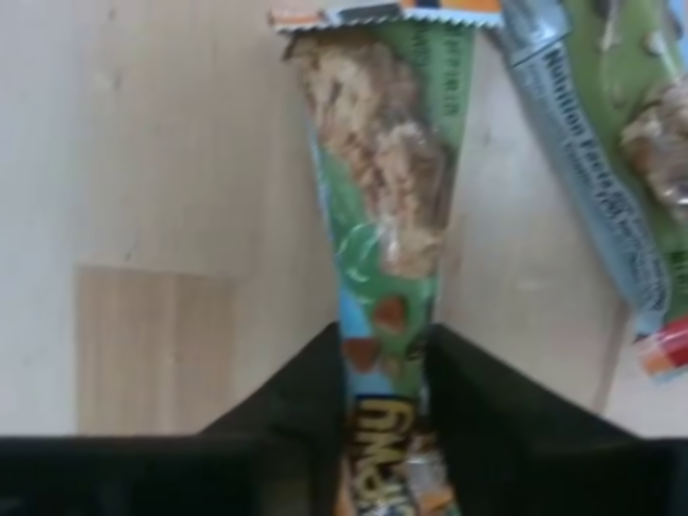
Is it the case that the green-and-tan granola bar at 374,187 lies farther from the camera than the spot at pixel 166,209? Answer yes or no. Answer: No
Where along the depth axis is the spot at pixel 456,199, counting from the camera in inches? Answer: It's about 4.2in away.
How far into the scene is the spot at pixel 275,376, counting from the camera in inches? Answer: Estimated at 3.0in.
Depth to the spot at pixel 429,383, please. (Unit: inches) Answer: The camera is 3.8in from the spot at pixel 429,383.
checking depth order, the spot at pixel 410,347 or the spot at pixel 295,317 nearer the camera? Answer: The spot at pixel 410,347 is closer to the camera.
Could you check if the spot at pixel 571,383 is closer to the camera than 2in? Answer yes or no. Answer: No
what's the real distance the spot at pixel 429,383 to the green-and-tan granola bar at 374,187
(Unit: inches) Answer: Straight line: 1.7in.
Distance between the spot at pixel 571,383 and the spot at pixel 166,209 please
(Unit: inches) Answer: About 4.2in apart.
